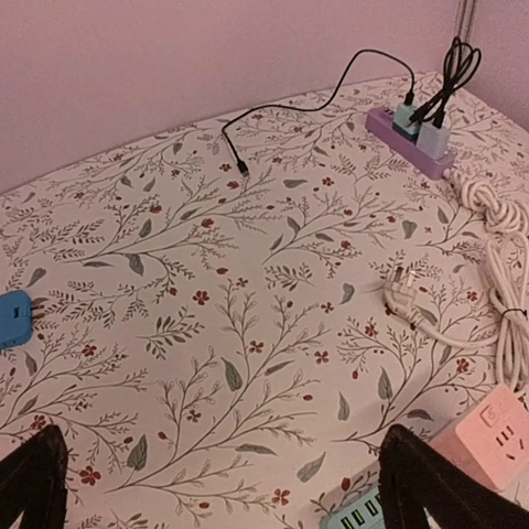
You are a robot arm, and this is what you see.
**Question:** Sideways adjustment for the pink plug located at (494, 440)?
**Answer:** 182 mm to the right

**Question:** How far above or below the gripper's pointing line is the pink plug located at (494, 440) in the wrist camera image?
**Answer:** 102 mm down

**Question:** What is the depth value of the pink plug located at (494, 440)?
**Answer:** 186 mm

